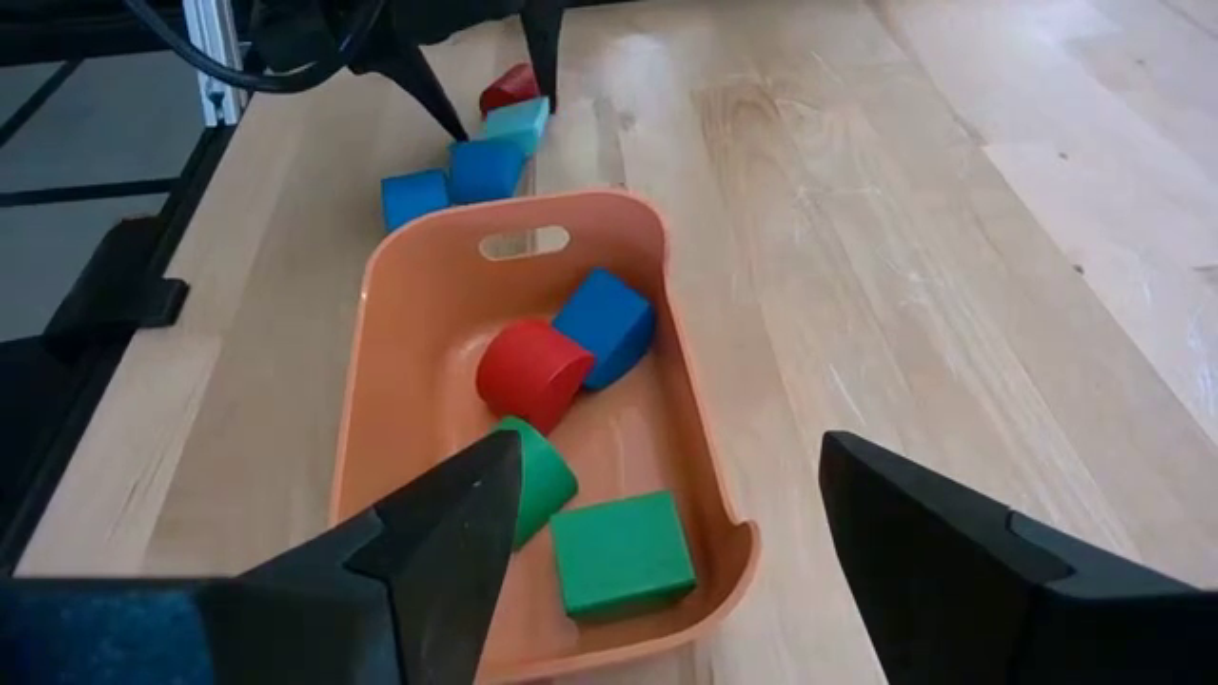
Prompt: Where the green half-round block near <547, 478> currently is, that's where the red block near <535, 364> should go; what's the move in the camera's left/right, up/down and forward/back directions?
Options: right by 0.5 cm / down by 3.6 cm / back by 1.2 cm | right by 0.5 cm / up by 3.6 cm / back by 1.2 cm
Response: right by 0.5 cm / down by 3.6 cm / back by 1.2 cm

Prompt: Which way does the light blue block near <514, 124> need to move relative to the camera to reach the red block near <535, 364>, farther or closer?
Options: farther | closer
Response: closer

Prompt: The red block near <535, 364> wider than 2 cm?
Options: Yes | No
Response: Yes

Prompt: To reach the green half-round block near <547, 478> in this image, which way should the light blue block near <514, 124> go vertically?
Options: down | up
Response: down

